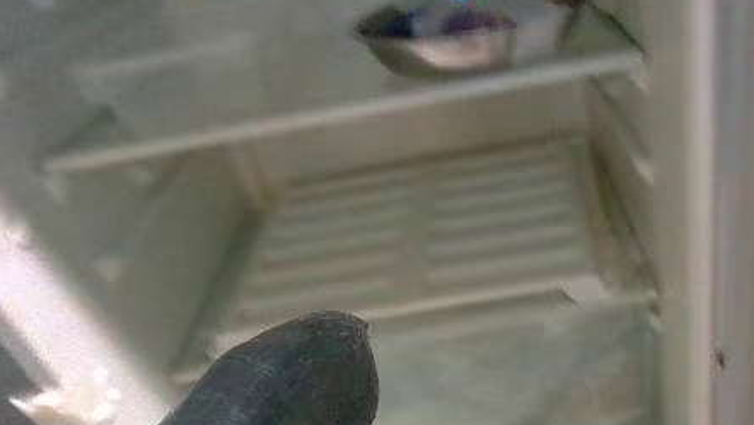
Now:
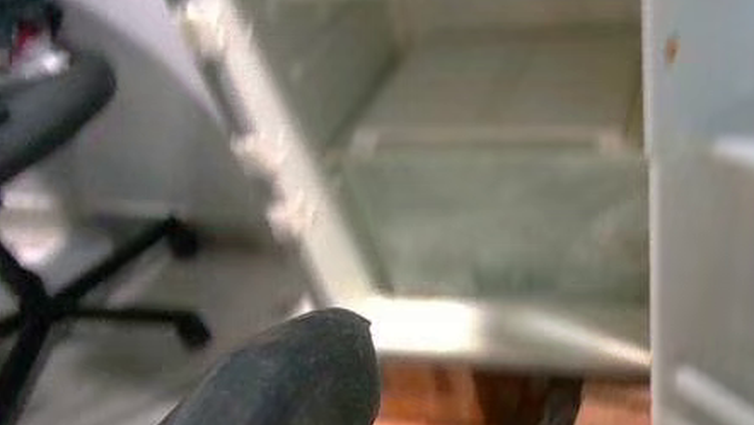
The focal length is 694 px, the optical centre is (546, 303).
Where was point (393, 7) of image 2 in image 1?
[236, 157]
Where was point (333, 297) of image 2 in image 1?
out of view
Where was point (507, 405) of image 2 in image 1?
out of view
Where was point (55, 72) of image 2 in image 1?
out of view
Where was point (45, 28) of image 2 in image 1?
out of view
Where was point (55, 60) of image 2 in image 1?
out of view
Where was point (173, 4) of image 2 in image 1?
out of view
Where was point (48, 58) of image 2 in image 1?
out of view
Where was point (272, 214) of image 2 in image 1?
out of view
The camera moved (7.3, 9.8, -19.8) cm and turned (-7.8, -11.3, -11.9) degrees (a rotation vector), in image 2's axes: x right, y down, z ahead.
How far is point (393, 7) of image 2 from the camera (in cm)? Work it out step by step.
In image 1: (236, 157)
Lens distortion: small
Without the rotation = (236, 157) rotated by (7.8, 11.3, 11.9) degrees = (423, 21)
Parallax in x = 423 - 393 = 30 px
Pixels from centre = 423 - 546 = -123 px
Depth = (focal length * move right - pixels from centre * move ahead) / parallax = (694 * 7.3 - (-123) * (-19.8)) / 30 = (5066.2 - 2435.4) / 30 = 2630.8 / 30 = 87.7 cm
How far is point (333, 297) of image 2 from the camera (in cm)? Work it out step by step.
In image 1: out of view, so can't triangulate
Depth: about 81.8 cm
